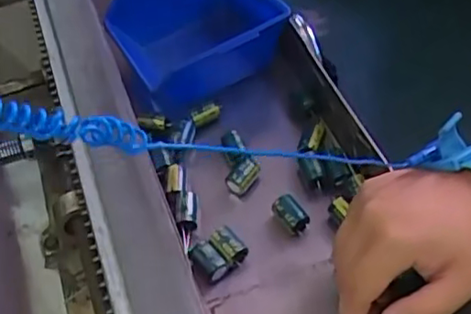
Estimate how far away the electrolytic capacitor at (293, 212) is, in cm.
44.8
